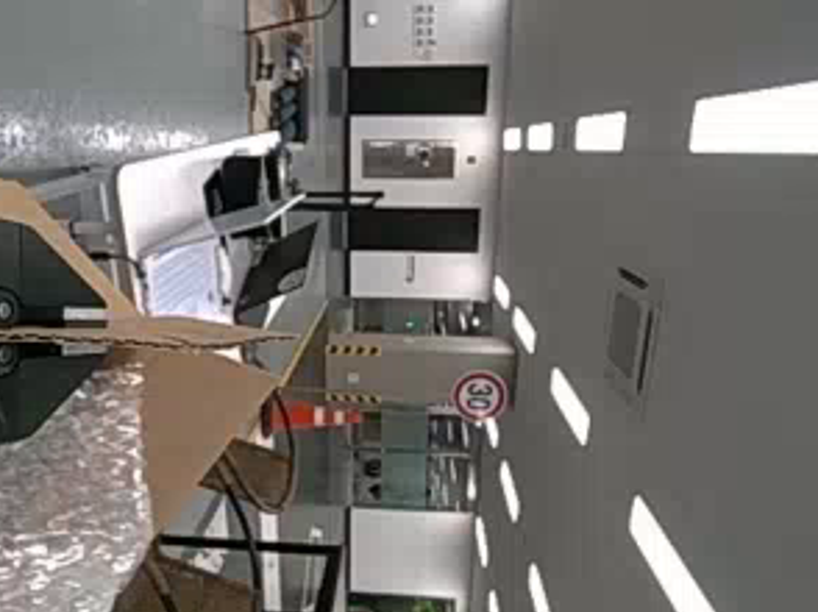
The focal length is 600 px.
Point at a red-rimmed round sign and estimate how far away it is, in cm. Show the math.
Position in the image: (479, 388)
Edges: (452, 396), (507, 396)
Apparent span = 507 − 452 = 55 px
Actual span ≈ 48.2 cm
Depth = focal length × actual span / apparent span = 600 × 48.2 / 55 = 525.8 cm
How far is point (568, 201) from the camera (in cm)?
569.4
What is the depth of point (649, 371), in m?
3.789
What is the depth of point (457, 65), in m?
9.553
